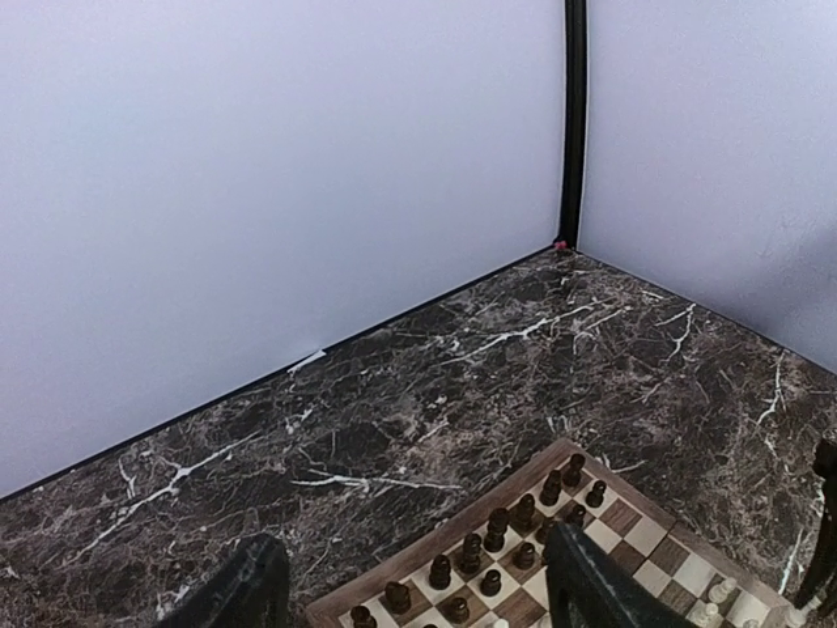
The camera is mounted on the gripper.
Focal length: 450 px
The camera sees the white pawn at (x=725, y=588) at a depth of 0.248 metres.
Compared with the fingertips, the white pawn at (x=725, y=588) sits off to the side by 0.249 metres to the right.
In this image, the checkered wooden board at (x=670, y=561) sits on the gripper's right.
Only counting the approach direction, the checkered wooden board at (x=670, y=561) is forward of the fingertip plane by 0.118 metres.
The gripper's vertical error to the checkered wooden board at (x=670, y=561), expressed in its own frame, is 0.212 metres down.
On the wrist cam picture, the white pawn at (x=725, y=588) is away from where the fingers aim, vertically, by 0.211 metres down.
